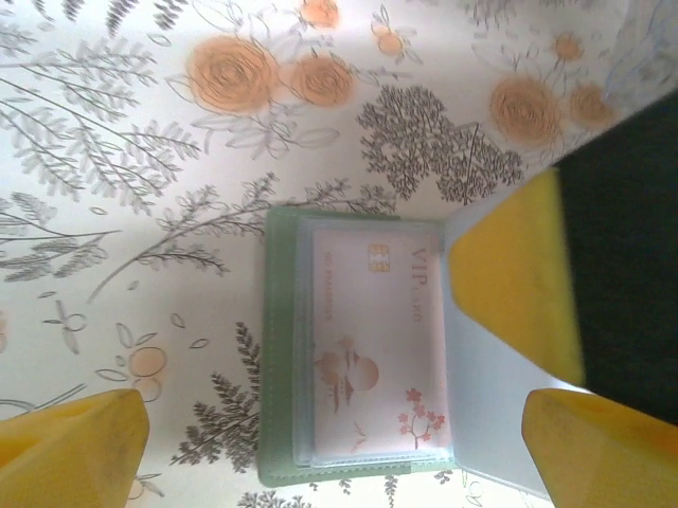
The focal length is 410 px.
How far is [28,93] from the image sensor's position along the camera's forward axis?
170 millimetres

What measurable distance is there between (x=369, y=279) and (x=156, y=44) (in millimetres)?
143

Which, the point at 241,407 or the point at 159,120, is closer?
the point at 241,407

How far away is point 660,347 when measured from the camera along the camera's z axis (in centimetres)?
5.6

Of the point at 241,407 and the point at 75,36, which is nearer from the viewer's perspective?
the point at 241,407

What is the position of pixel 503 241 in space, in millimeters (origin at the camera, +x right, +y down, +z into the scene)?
(29, -2, 75)

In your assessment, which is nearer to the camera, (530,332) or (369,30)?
(530,332)

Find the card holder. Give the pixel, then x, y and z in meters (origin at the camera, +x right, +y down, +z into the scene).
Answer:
(281,349), at (-0.024, 0.037, 0.161)

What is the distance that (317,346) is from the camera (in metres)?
0.161

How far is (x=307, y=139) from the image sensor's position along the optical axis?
0.615ft

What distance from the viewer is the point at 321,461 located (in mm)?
152

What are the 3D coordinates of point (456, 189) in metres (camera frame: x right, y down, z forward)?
(0.054, -0.031, 0.195)

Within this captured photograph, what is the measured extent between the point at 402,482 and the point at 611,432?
0.108 metres

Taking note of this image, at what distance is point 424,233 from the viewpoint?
17.7 cm

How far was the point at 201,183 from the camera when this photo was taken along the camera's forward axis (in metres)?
0.174

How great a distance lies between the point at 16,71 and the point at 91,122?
0.038m

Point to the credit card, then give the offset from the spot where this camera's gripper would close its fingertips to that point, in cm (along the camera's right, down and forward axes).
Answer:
[371, 328], offset (1.0, -0.5, 6.9)

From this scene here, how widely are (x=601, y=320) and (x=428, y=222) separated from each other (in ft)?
0.417

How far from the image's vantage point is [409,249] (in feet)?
0.570
